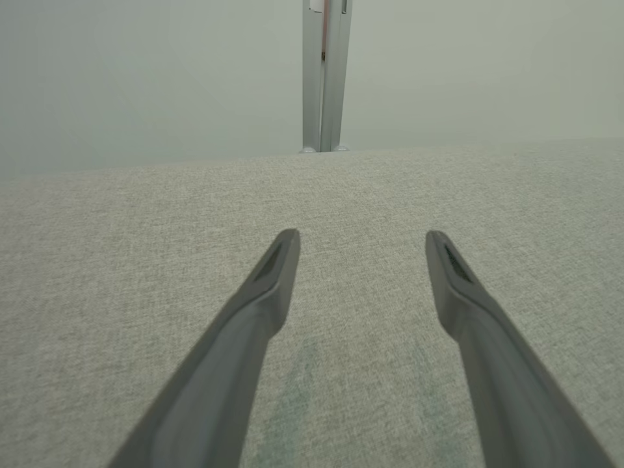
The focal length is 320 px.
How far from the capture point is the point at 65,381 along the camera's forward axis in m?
0.127

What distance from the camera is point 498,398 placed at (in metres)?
0.055

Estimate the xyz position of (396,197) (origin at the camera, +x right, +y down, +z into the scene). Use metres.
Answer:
(0.065, -0.028, 0.235)

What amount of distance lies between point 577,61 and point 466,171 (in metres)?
0.657

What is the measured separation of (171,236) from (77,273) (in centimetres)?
4.7

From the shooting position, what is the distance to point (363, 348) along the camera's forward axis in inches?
5.36

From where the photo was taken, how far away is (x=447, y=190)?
246mm

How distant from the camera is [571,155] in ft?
1.111

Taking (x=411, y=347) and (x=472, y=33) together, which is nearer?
(x=411, y=347)

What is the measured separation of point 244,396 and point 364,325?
85 millimetres

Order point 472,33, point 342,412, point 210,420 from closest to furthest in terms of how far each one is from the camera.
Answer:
point 210,420, point 342,412, point 472,33

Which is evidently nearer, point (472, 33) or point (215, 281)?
point (215, 281)

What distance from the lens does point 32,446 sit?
4.33 inches

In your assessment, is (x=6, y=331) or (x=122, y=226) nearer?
(x=6, y=331)

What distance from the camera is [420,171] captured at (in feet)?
0.914

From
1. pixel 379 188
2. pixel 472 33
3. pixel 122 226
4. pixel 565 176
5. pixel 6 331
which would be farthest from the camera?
pixel 472 33

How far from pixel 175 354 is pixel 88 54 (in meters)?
0.510

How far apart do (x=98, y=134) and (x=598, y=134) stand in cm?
116.3

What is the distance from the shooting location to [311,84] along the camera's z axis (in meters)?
0.548

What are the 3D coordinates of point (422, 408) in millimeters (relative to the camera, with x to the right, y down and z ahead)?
(42, 66, 117)

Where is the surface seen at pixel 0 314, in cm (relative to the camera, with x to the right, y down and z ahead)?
(-13.7, 3.5, 15.1)

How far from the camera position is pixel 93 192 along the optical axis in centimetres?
24.0

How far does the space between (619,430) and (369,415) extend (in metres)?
0.099
